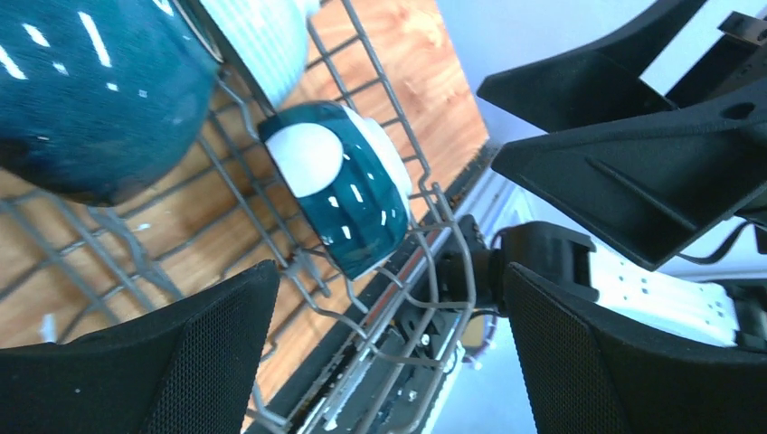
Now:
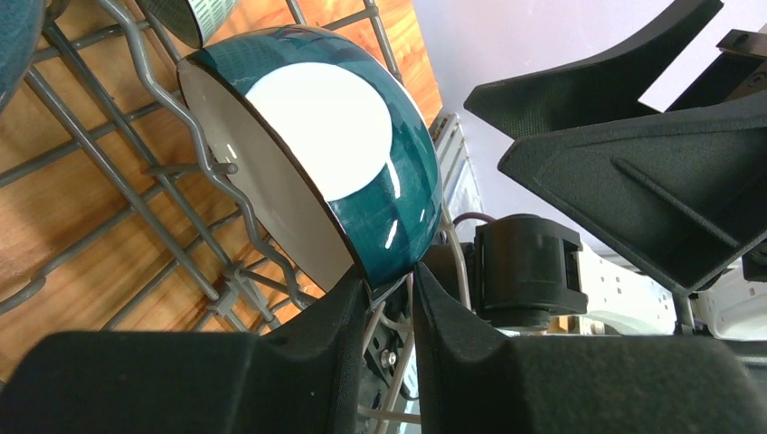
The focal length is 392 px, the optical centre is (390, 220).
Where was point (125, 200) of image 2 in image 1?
[236, 200]
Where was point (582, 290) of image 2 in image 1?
[592, 286]
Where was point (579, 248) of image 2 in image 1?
[590, 249]
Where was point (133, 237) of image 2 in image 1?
[241, 222]
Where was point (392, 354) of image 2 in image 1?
[424, 336]
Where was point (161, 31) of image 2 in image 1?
[260, 101]
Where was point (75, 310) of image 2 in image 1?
[209, 259]
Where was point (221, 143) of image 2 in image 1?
hidden
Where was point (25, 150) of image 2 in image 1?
[191, 171]
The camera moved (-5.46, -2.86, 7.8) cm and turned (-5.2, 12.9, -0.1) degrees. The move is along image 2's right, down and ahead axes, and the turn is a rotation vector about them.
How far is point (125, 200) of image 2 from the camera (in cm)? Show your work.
Match in image 1: (236, 200)
Lens distortion: small
Without the rotation = (236, 200) rotated by (5.2, -12.9, 0.1) degrees = (120, 159)
Shift in y = 159 − 200 = -41 px
Pixels from centre = 159 − 220 = -61 px
Depth = (focal length × move down − pixels from centre × move ahead) ÷ shift = (392 × (-2.86) − (-61) × 7.8) ÷ (-41) = (-1121.12 − (-475.8)) ÷ (-41) = -645.32 ÷ (-41) = 15.7 cm
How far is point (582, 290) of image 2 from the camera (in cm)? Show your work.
Match in image 1: (592, 286)
Lens distortion: small
Without the rotation = (592, 286) rotated by (5.2, -12.9, 0.1) degrees = (489, 246)
Shift in x = 489 − 582 = -93 px
Pixels from centre = 489 − 390 = 99 px
Depth = (focal length × move right − pixels from centre × move ahead) ÷ shift = (392 × (-5.46) − 99 × 7.8) ÷ (-93) = (-2140.32 − 772.2) ÷ (-93) = -2912.52 ÷ (-93) = 31.3 cm
